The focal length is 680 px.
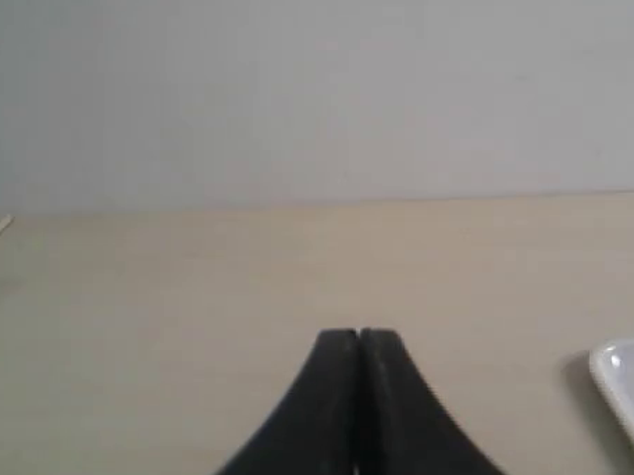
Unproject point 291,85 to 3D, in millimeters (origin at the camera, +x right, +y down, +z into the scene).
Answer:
(-23, -139, 619)

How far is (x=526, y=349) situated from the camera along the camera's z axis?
17.97 inches

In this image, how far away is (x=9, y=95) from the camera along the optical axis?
63.5cm

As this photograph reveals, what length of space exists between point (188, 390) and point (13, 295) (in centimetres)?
21.0

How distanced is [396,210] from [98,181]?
292mm

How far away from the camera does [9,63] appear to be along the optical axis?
618 mm

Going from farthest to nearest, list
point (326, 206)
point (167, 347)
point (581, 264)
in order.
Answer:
point (326, 206) > point (581, 264) > point (167, 347)

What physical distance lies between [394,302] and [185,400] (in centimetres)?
16.9

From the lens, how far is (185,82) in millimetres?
621

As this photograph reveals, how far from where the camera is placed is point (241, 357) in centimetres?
47.3

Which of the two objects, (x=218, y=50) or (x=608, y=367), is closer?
(x=608, y=367)

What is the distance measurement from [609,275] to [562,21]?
8.83 inches

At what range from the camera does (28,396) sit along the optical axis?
455mm

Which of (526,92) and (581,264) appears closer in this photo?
(581,264)

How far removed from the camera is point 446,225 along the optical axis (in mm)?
625

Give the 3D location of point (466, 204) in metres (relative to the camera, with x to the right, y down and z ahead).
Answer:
(0.146, -0.032, 0.660)

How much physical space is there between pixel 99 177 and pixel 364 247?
27.3 centimetres

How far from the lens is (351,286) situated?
0.542 m

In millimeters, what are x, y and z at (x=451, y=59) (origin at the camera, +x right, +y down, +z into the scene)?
(120, -160, 600)

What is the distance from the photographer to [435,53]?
598mm

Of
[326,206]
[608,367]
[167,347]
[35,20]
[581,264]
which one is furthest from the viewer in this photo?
[326,206]

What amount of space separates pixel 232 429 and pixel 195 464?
3.1 cm

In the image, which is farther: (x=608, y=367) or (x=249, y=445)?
(x=608, y=367)
